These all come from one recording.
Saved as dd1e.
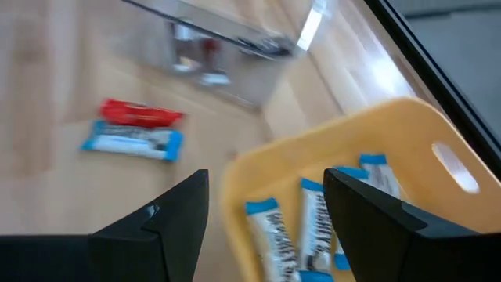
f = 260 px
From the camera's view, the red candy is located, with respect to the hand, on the left.
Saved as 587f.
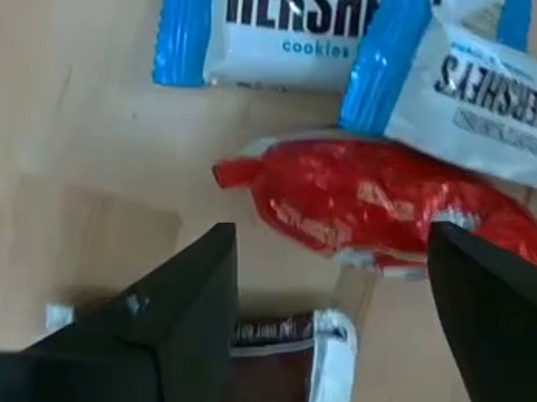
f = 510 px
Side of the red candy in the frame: right.
